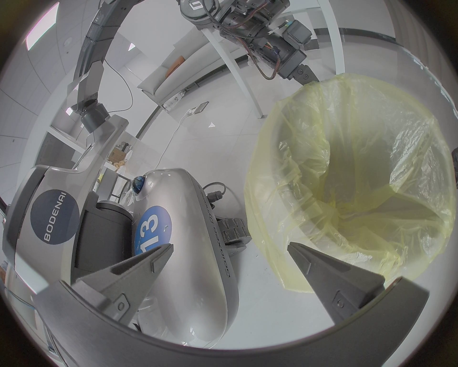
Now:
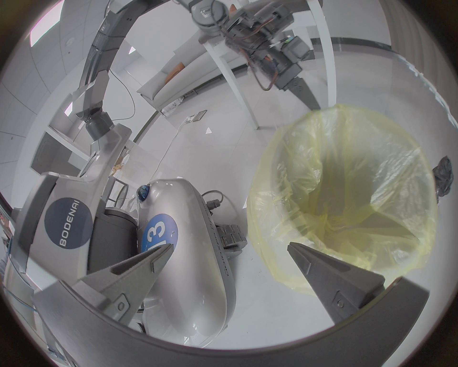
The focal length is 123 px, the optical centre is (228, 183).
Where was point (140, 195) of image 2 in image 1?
[135, 187]
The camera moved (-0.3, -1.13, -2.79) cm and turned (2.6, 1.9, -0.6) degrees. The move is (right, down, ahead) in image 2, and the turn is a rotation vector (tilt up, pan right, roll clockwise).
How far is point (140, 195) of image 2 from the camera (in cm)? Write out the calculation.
Match in image 1: (135, 187)
Lens distortion: too large to triangulate
Depth by eye ≈ 24.7 cm
